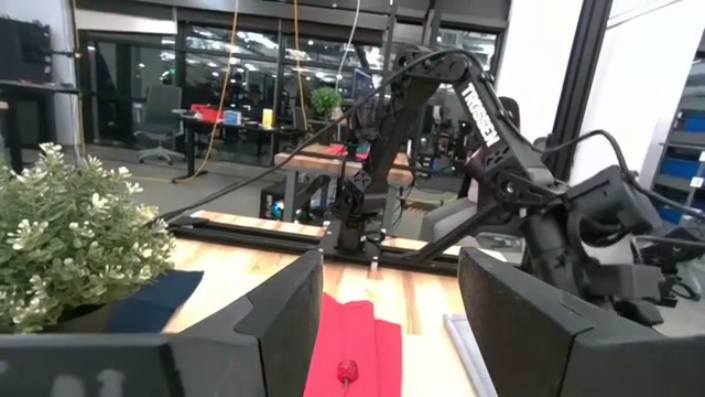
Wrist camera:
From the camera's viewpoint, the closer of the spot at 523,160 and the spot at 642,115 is the spot at 523,160.
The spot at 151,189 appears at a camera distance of 3.7 metres.
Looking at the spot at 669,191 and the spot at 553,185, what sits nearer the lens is the spot at 553,185.
